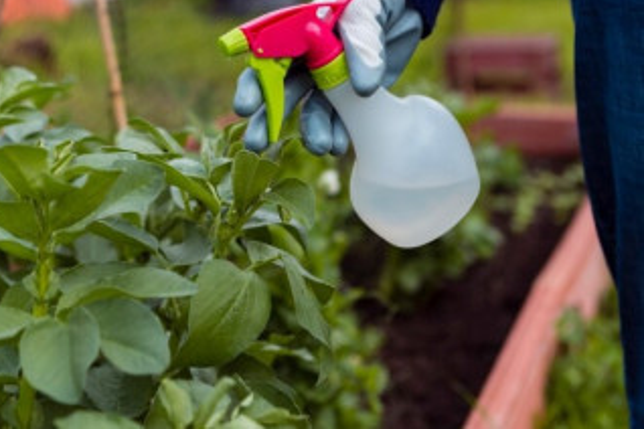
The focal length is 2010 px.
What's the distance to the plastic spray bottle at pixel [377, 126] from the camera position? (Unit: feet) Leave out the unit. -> 4.8
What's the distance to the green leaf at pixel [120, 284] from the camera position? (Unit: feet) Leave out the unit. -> 4.0
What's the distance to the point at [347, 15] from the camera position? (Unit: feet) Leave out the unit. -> 4.8
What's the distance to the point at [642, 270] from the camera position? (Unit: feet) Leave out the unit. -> 5.2
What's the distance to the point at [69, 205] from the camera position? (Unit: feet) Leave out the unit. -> 4.0
